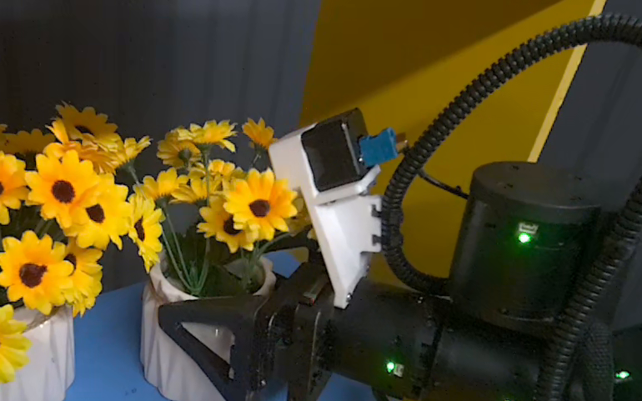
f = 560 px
How far from the camera would you say the sunflower pots at (162, 360) is in cm? -> 34.5 cm.
What's nearer the camera in this picture, the spot at (132, 309) or the spot at (120, 97)? -> The spot at (132, 309).
The spot at (494, 4) or the spot at (288, 353), farther from camera? -> The spot at (494, 4).
How far off is the spot at (7, 100) from whoever took this picture in cm? -> 49.9 cm.
At what distance from the camera does the spot at (192, 293) appear in cm? -> 33.1 cm.
What's the camera depth reading for the spot at (519, 15) in cm? -> 37.6 cm.
How far apart are the spot at (7, 100) and the sunflower pots at (162, 360) in real space, point to point in cm? -> 30.7 cm.
